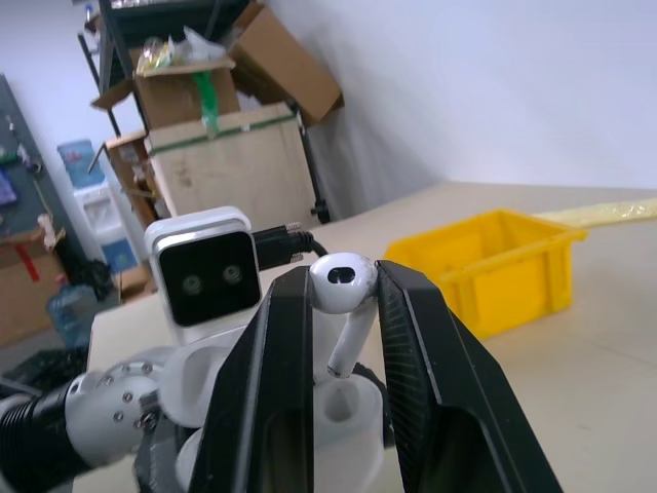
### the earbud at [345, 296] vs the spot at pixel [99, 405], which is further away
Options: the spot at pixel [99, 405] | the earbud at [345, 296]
the spot at pixel [99, 405]

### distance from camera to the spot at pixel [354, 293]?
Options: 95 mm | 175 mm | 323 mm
95 mm

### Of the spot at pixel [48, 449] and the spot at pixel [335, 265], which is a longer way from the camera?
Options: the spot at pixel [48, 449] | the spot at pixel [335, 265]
the spot at pixel [48, 449]

